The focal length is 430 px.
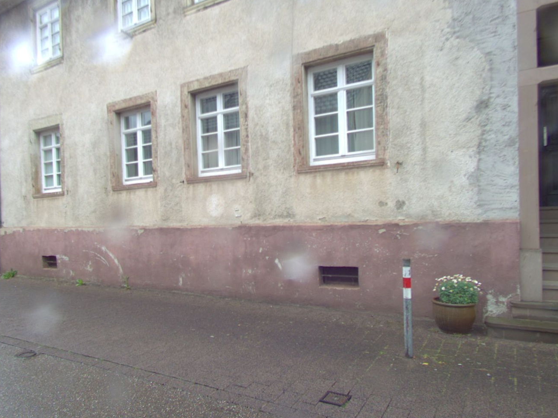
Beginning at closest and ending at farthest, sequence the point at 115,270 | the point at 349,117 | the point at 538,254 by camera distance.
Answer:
the point at 538,254 → the point at 349,117 → the point at 115,270

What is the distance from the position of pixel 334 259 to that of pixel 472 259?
167cm

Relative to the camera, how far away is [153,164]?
25.6 ft

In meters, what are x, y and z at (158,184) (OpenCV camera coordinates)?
(-2.23, -0.44, 7.77)

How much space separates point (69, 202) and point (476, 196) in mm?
7791

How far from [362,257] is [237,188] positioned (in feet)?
7.43

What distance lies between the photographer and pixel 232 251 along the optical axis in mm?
6941

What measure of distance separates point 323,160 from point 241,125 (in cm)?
147

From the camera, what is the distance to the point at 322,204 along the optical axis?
6306 mm

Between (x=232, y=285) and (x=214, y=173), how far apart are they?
1.91m

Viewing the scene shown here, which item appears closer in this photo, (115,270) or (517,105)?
(517,105)

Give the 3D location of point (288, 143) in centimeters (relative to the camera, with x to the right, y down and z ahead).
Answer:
(12, -96, 657)

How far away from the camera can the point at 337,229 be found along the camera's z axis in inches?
241

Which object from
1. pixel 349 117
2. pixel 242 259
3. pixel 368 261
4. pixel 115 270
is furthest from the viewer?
pixel 115 270

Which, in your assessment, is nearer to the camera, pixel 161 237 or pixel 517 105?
pixel 517 105

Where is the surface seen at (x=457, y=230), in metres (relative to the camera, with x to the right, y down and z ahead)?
(2.10, 0.26, 5.43)

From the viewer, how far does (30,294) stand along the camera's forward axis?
7.89 metres

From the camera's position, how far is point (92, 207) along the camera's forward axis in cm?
864

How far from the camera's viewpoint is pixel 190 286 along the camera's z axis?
7.37 metres

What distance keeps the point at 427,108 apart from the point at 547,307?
257 centimetres

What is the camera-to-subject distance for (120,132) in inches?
331

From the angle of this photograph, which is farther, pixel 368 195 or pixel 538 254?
pixel 368 195

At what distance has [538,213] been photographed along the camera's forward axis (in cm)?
521
